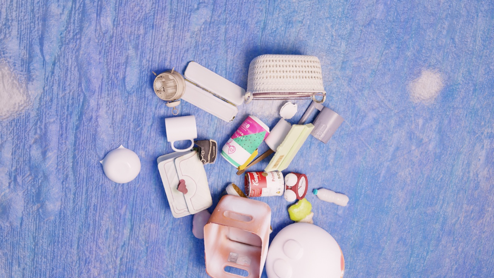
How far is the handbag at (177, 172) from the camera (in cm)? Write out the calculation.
Edges: (175, 151), (193, 214)
Actual size parallel to the image plane: about 20.9 cm
Apparent size = sqrt((193 - 175)^2 + (214 - 151)^2) = 66 px
Focal length: about 350 px
Depth = focal length * actual size / apparent size = 350 * 20.9 / 66 = 110.8 cm
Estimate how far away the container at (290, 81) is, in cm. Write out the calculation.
Edges: (247, 79), (322, 78)
Actual size parallel to the image plane: about 23.3 cm
Apparent size = sqrt((322 - 247)^2 + (79 - 78)^2) = 75 px
Depth = focal length * actual size / apparent size = 350 * 23.3 / 75 = 108.7 cm
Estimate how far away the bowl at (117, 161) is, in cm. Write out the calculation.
Edges: (108, 152), (134, 178)
Actual size parallel to the image plane: about 11.6 cm
Apparent size = sqrt((134 - 108)^2 + (178 - 152)^2) = 37 px
Depth = focal length * actual size / apparent size = 350 * 11.6 / 37 = 109.7 cm
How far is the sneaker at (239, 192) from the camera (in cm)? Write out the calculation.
Edges: (219, 195), (272, 229)
Actual size parallel to the image plane: about 21.5 cm
Apparent size = sqrt((272 - 219)^2 + (229 - 195)^2) = 63 px
Depth = focal length * actual size / apparent size = 350 * 21.5 / 63 = 119.4 cm
